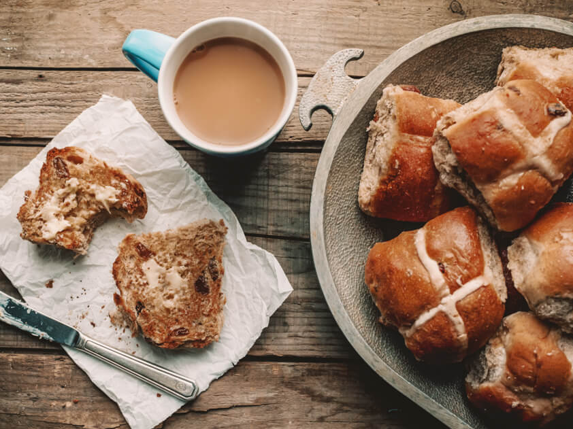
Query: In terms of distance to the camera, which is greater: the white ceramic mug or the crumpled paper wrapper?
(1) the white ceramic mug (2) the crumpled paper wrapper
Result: (2) the crumpled paper wrapper
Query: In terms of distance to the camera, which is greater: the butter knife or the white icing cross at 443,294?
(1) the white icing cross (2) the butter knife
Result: (2) the butter knife
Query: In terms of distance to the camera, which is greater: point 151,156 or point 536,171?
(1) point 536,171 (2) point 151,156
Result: (2) point 151,156
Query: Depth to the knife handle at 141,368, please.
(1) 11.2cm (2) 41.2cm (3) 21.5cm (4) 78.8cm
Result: (2) 41.2cm
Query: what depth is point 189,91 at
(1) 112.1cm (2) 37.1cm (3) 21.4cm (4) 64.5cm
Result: (2) 37.1cm
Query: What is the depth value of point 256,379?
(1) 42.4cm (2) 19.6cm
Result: (1) 42.4cm
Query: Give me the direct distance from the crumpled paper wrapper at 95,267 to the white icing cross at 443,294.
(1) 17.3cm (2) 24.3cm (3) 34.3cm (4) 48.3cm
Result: (2) 24.3cm
